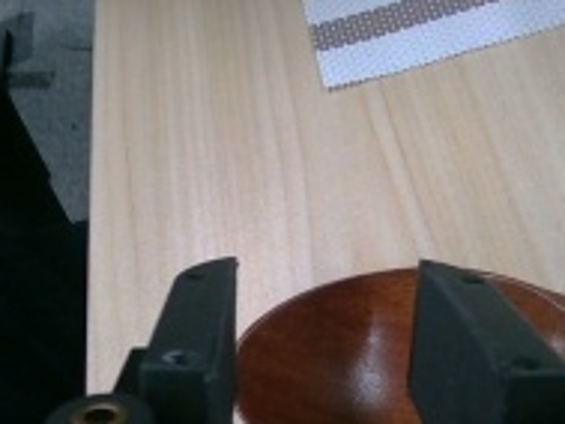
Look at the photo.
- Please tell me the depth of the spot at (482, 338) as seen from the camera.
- 0.075 metres
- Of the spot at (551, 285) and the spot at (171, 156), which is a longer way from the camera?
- The spot at (171, 156)
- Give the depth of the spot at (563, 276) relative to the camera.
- 0.136 metres
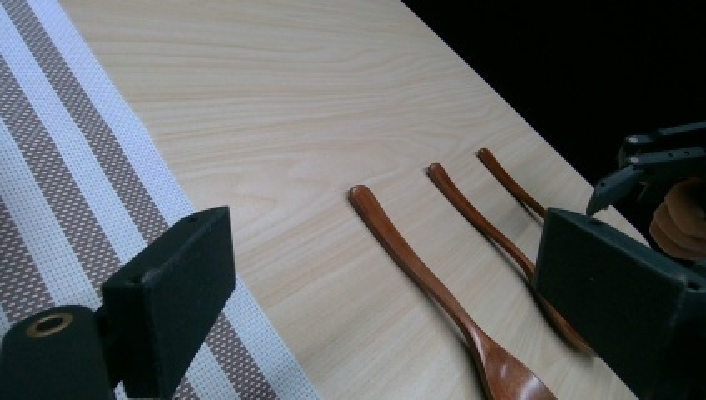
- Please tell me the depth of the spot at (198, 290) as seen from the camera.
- 0.076 metres
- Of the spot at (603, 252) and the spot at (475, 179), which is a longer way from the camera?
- The spot at (475, 179)
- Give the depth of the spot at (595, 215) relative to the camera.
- 0.420 metres
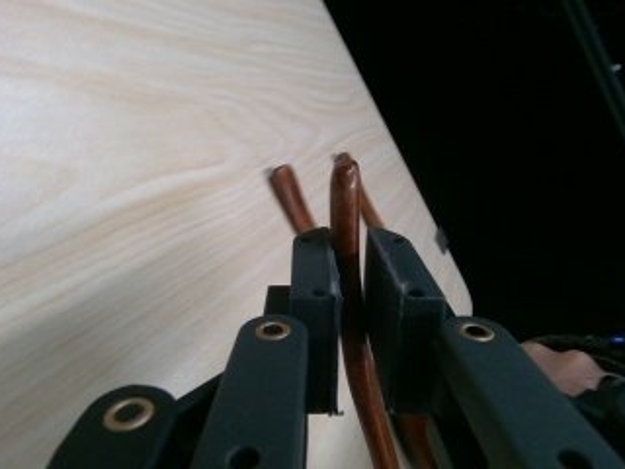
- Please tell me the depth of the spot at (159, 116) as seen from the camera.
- 0.152 metres
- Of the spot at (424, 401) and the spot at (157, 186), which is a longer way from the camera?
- The spot at (157, 186)
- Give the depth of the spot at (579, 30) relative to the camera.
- 1.002 metres
